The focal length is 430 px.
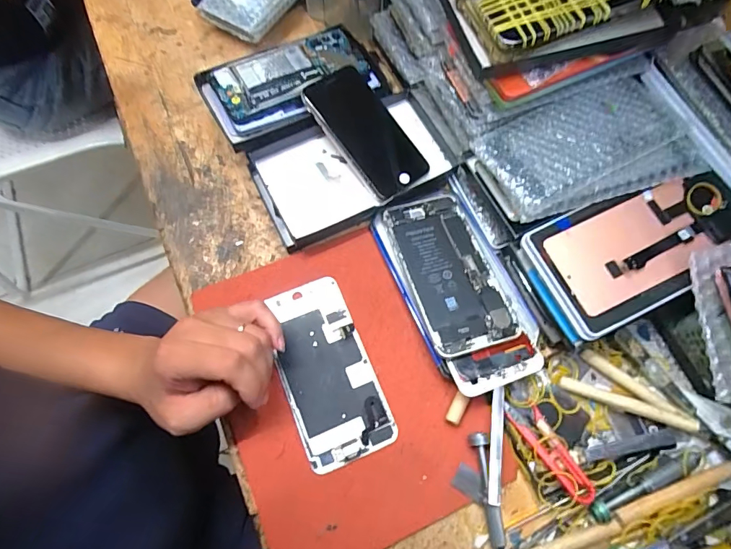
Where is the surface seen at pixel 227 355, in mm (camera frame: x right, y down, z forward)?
(-94, 55, 295)

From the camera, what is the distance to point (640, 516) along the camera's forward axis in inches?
12.79

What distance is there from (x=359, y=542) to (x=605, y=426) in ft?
0.733

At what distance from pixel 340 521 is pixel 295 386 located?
10.8 cm

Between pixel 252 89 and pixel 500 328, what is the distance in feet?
1.053

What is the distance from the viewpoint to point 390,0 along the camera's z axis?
0.431m

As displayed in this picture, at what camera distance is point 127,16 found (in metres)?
0.491

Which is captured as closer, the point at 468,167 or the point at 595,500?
the point at 595,500

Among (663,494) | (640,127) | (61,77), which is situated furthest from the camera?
(61,77)

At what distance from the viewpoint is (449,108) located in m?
0.403

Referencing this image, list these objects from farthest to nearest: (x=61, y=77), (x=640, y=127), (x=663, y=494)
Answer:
(x=61, y=77)
(x=640, y=127)
(x=663, y=494)

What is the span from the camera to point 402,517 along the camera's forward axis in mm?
337

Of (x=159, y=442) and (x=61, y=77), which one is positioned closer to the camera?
(x=159, y=442)

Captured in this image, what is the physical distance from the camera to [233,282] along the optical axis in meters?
0.399

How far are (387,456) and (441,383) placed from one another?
0.248 feet

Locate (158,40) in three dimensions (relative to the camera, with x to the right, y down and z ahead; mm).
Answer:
(-233, -263, 484)

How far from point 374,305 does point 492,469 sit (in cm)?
16.5

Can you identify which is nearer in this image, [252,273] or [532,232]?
[532,232]

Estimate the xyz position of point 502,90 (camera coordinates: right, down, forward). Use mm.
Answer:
(110, -147, 342)

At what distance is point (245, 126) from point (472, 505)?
38.6 centimetres

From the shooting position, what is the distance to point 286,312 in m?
0.389

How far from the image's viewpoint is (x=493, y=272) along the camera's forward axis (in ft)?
1.284

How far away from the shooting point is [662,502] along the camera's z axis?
1.065 feet
